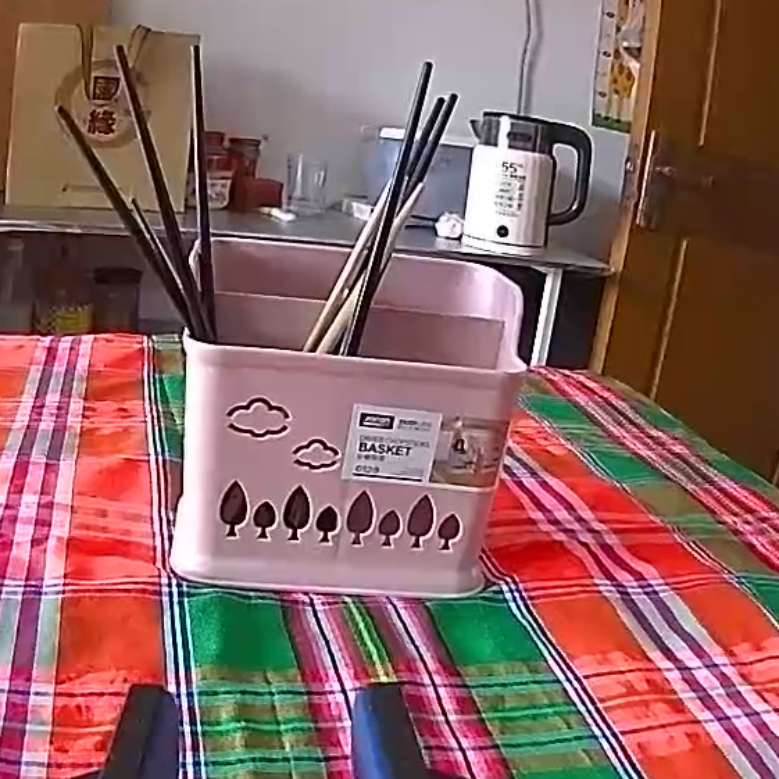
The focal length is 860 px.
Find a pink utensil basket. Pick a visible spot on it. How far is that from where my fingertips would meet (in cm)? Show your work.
Where the fingertips would meet: pixel (270, 709), depth ≈ 13.1 cm
Pink utensil basket: pixel (324, 471), depth ≈ 36.5 cm
Ahead = object depth - fingertip depth = 36.5 - 13.1 = 23.4 cm
Right of the fingertips ≈ 2.3 cm
Down from the fingertips ≈ -4.1 cm
Distance = √(ahead² + right² + down²) = √(23.4² + 2.3² + (-4.1)²) = 23.9 cm
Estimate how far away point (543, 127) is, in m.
1.28
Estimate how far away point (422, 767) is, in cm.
9.6
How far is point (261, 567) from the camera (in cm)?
38.3
